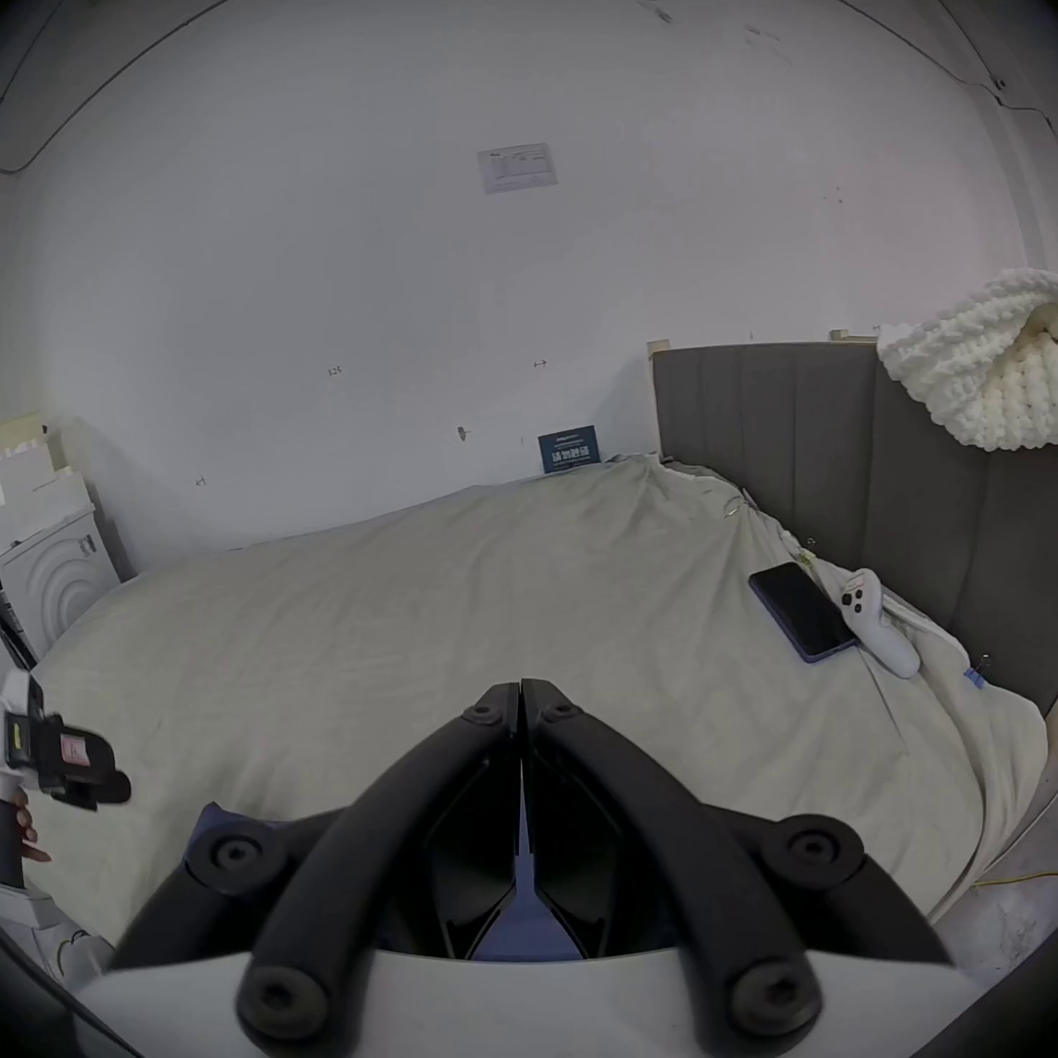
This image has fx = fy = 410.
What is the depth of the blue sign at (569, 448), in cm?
129.7
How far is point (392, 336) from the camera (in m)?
1.08
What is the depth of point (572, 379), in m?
1.17
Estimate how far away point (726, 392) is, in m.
0.70
